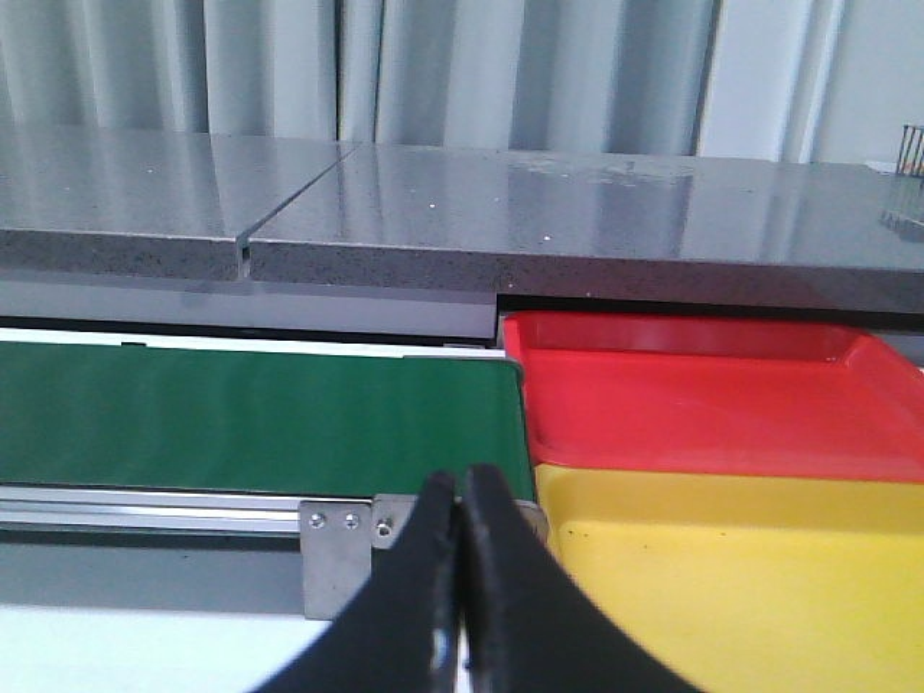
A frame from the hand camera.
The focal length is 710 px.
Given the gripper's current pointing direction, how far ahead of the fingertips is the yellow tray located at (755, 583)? Approx. 21.1 centimetres
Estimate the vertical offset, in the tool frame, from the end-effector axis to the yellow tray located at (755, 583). 18.8 centimetres down
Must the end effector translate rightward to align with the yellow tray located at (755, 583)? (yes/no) Yes
